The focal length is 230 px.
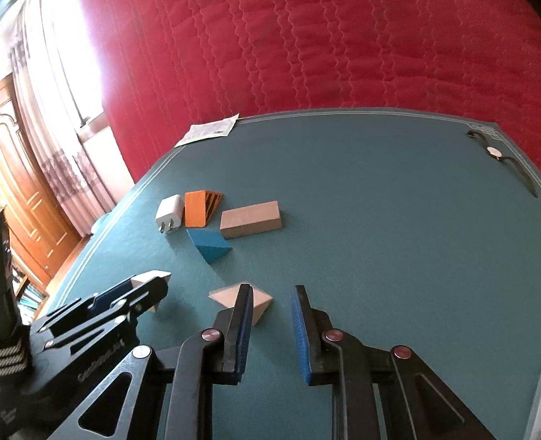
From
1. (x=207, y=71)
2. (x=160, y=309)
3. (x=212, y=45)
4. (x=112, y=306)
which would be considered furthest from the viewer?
(x=207, y=71)

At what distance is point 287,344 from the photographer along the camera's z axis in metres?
0.138

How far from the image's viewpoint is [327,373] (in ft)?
0.197

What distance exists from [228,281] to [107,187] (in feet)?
6.389

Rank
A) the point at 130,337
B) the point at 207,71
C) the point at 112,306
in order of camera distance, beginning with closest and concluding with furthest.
the point at 130,337 < the point at 112,306 < the point at 207,71

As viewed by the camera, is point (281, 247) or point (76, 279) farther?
point (76, 279)

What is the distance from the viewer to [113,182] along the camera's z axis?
5.008 feet

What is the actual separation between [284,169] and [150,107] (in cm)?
55.3

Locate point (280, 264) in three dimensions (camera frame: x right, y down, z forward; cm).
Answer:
(0.8, 3.7, 19.0)

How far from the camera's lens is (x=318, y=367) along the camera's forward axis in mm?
62

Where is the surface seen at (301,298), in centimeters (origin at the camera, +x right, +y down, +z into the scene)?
(1.4, 3.6, 10.2)

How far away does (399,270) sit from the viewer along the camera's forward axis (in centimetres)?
15.6

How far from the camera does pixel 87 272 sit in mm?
246

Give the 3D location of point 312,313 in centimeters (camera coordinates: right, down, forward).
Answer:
(1.8, 3.9, 9.0)

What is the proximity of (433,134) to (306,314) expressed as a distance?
37.6 centimetres

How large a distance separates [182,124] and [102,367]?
0.642m

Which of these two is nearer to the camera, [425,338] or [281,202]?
[425,338]

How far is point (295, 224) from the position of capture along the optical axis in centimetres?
21.9

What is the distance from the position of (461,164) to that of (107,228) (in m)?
0.542

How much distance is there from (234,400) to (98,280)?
9.15 inches

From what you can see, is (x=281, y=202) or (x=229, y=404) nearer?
(x=229, y=404)

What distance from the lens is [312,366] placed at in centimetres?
6.3

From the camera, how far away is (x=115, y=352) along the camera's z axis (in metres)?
0.083
